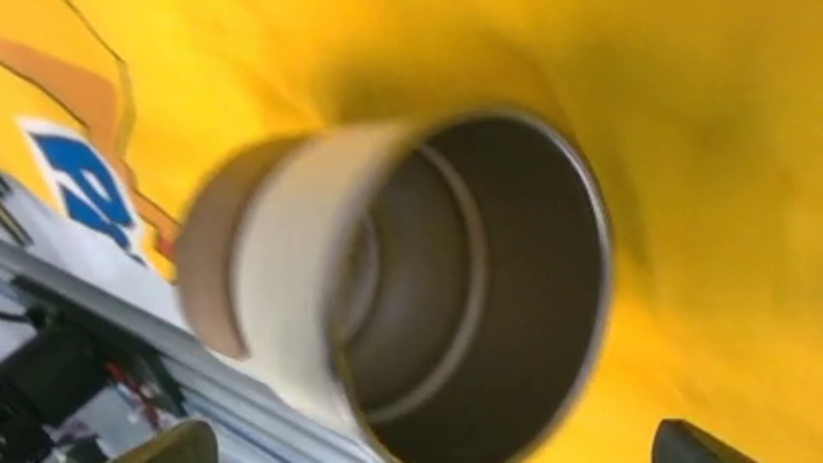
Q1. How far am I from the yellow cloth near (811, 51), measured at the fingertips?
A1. 91mm

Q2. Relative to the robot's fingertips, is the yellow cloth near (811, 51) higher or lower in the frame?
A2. higher

